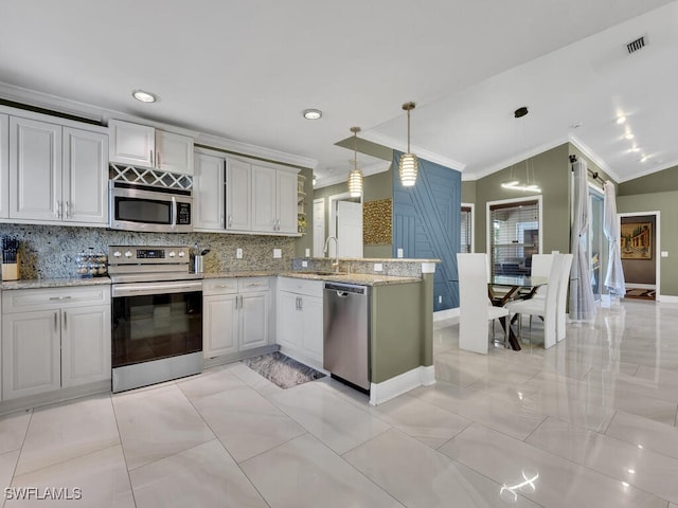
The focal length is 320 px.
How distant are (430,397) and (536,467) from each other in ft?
3.01

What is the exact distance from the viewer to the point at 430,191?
549cm

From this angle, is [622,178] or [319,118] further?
[622,178]

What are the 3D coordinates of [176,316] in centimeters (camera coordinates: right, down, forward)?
(-151, 59, 294)

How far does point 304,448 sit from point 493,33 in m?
2.78

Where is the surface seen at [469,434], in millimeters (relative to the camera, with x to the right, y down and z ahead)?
(846, 1167, 2041)

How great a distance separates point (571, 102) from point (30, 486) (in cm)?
629

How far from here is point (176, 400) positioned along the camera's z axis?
2.52 m

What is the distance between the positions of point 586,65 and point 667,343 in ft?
11.9

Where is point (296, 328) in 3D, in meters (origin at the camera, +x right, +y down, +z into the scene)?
(-0.45, 0.79, 3.33)

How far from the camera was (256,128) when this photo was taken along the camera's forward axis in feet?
11.0

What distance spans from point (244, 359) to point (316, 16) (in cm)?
312

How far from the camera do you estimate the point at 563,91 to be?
393cm

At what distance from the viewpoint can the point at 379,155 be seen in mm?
4598

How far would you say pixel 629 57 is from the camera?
3.42 m

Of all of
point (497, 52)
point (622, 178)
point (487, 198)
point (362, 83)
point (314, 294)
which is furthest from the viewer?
point (622, 178)

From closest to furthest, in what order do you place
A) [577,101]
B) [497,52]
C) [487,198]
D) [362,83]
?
[497,52], [362,83], [577,101], [487,198]

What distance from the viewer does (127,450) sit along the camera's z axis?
1890mm

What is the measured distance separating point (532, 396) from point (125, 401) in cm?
327

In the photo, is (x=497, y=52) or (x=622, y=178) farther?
(x=622, y=178)

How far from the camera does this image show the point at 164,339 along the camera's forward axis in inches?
113

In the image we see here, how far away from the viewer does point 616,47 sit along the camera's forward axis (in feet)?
10.5

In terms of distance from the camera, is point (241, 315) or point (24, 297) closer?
point (24, 297)
